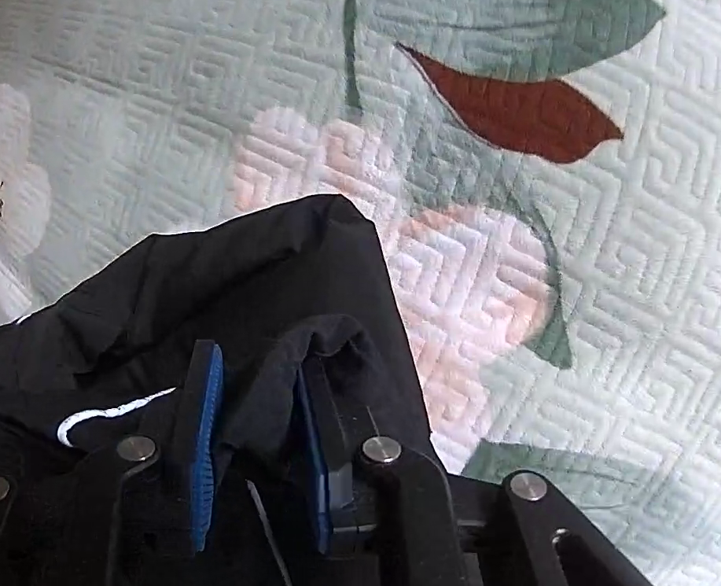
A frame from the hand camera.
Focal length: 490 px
Query: Depth estimate for the spot at pixel (479,105), please. Measure in cm. Roughly is fine.
Result: It's about 18 centimetres away.
Query: Using depth, how far is the spot at pixel (384,90) from the spot at pixel (479,105), in cm? Roughly is fine.
Result: Straight line: 4 centimetres.
Query: how far away is the spot at pixel (612,171) from the spot at pixel (208,54)
Measure in cm. Roughly is fine.
Result: Roughly 21 centimetres in a straight line.
Query: Could you figure out which of the spot at pixel (636,208) and the spot at pixel (384,90) is farther away?
Result: The more distant is the spot at pixel (384,90).
Query: What's the z-distance of the spot at pixel (612,171) from the camera, in cm? Roughly is fine.
Result: About 17 centimetres.
Query: How far off is the spot at pixel (208,54) from whoever took this picture, in cm? Roughly is fine.
Result: I'd estimate 23 centimetres.
Query: Camera distance of the spot at pixel (156,207), in cm? Roughly is fine.
Result: About 26 centimetres.
Query: Let me know the depth of the spot at pixel (157,135). Measure in cm. Roughly is fine.
Result: 25 centimetres from the camera.
